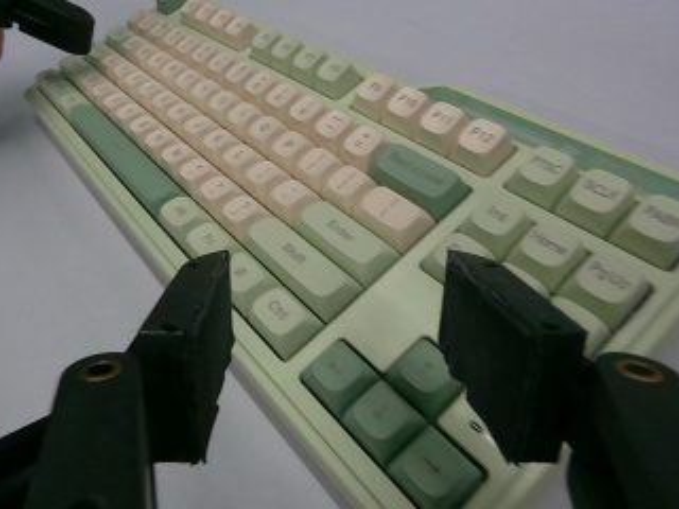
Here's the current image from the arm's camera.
the surface at <60, 213> distance from viewpoint (centimeters) = 25
the keyboard near <304, 160> → the surface at <503, 319> length (centimeters) = 14
the surface at <503, 319> z-depth (centimeters) = 8
Euclidean distance the surface at <607, 130> to the surface at <327, 452> (centimeters) = 20
depth reading for the surface at <667, 68> (centimeters) = 25
the surface at <533, 361> to the surface at <60, 213> dist (centimeters) = 26
distance camera to the keyboard near <304, 160> (centimeters) = 20
